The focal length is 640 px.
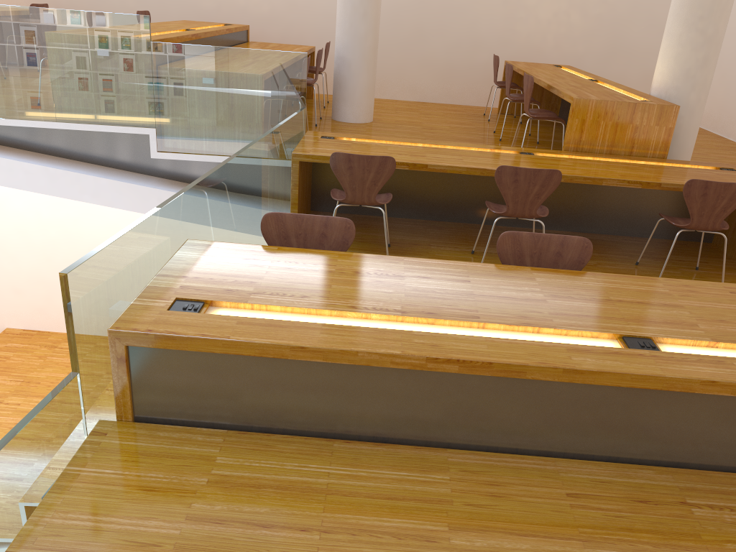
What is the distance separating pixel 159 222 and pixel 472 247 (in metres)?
2.56

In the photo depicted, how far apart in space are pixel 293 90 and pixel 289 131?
0.56 m

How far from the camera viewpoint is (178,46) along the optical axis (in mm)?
4449

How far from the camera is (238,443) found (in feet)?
6.16

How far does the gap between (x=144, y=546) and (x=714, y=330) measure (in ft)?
5.98

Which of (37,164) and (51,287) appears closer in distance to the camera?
(37,164)

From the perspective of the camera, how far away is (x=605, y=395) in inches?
72.8

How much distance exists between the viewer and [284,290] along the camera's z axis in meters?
2.14

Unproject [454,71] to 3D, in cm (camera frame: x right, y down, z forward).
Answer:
(109, -257, 800)

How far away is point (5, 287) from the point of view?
9465 mm

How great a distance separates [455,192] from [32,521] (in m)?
3.77

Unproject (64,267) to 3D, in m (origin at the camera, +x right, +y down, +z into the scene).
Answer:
(-4.43, -0.13, 9.30)

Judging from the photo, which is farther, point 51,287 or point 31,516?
point 51,287

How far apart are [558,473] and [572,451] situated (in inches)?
4.2

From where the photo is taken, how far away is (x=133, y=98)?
4578 millimetres

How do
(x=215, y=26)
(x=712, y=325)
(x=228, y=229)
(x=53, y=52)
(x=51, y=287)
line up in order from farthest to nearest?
1. (x=51, y=287)
2. (x=215, y=26)
3. (x=53, y=52)
4. (x=228, y=229)
5. (x=712, y=325)

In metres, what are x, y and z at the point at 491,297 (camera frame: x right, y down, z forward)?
(0.43, 0.07, 2.21)

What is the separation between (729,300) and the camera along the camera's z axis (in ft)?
7.66

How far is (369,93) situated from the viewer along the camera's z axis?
6.37m

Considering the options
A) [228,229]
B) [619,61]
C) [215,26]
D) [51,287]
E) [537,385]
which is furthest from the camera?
[51,287]

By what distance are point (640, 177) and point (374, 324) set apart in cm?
278

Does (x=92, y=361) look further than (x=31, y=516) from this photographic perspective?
Yes
